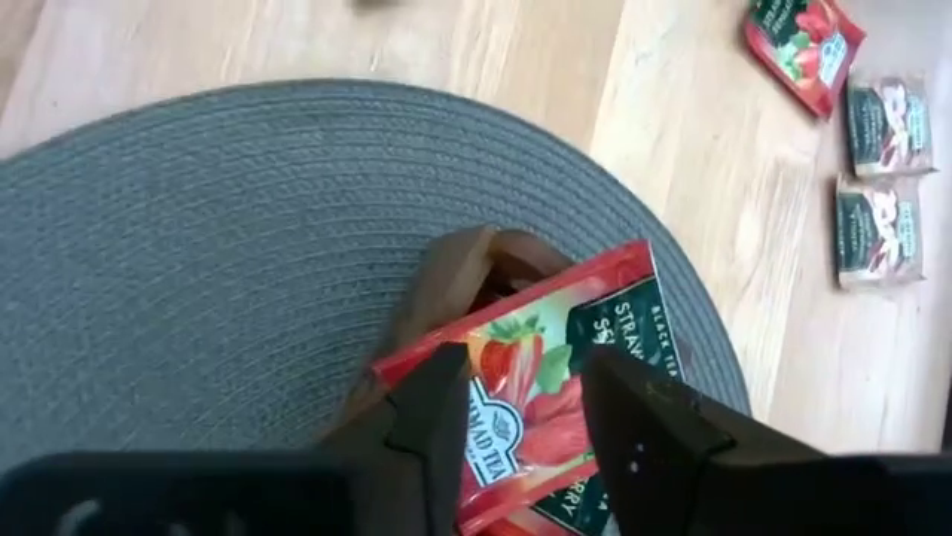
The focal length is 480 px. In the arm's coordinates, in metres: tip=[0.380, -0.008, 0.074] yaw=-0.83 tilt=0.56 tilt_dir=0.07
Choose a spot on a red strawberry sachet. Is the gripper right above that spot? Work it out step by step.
Red strawberry sachet: pixel (543, 380)
Going straight down, the gripper lands at: (500, 348)
Gap right in the image ≈ 0.012 m
Gap up in the image ≈ -0.009 m
Image right, in the arm's axes = (cos(yaw), sin(yaw)) = (cos(-0.83), sin(-0.83)) = (0.675, -0.738)
Image up, in the arm's axes = (-sin(yaw), cos(yaw)) = (0.738, 0.675)
Move = gap right × image right + gap up × image up = 0.012 × (0.675, -0.738) + (-0.009) × (0.738, 0.675) = (0.001, -0.015) m
Target = tip + move = (0.380, -0.008) + (0.001, -0.015) = (0.381, -0.023) m
Length of the move = √(0.001² + (-0.015)²) = 0.015 m
Lined up (within 0.02 m)? 0.015 < 0.02, so yes
